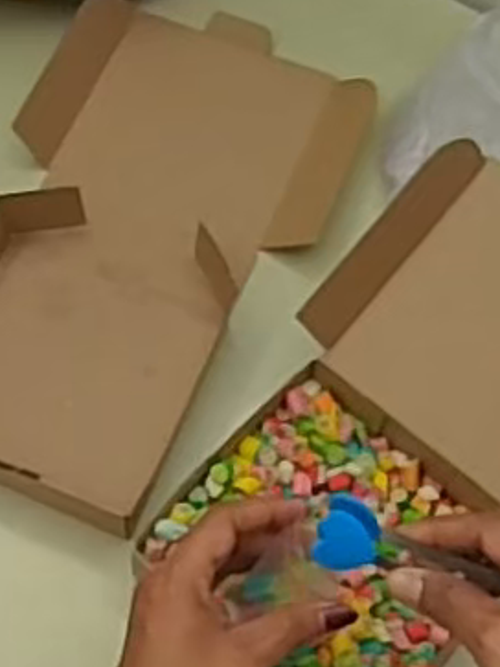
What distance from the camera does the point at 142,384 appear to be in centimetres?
69.8

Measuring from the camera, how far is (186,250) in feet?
2.449

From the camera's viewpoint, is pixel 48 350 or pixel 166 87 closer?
pixel 48 350

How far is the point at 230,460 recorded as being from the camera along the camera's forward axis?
0.649 meters

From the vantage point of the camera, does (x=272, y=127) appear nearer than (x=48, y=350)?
No

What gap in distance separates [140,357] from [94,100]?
20.2 cm

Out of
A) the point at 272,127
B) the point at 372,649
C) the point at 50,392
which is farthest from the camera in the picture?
the point at 272,127

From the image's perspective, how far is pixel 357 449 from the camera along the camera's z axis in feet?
2.189

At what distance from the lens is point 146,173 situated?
77.1 cm

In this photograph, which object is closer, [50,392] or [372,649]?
[372,649]

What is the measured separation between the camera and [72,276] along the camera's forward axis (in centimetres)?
73.2

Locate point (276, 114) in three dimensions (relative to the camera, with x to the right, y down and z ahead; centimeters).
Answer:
(1.8, -15.2, 79.2)

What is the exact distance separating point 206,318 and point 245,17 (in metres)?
0.252

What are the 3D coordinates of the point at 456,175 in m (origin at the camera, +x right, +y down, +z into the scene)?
(0.116, -0.090, 0.658)

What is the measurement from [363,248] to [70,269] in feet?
0.655

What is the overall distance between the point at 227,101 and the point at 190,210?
0.090m

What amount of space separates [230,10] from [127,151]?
14.3 centimetres

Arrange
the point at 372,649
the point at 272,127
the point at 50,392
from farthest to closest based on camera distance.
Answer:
the point at 272,127 > the point at 50,392 > the point at 372,649

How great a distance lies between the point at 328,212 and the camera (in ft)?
2.470

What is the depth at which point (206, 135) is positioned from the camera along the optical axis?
2.581 ft

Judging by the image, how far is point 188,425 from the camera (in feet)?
2.180

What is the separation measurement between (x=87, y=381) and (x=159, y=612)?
0.236 metres

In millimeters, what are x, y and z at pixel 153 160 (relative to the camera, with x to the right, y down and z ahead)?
(-66, -119, 777)
